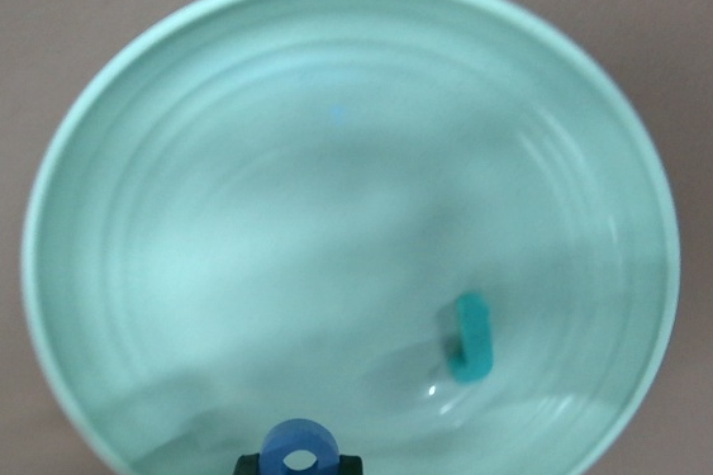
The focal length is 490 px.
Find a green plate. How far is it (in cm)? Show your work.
Pixel: (174, 179)
Endpoints: (22, 261), (679, 261)
Size in pixels = 679 - 22 = 657 px
Real size ≈ 18.9 cm
Distance from the camera = focal length · real size / size in pixels = 490 · 18.9 / 657 = 14.1 cm
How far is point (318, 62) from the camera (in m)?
0.133
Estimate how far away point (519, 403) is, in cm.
17.7
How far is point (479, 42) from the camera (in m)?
0.123
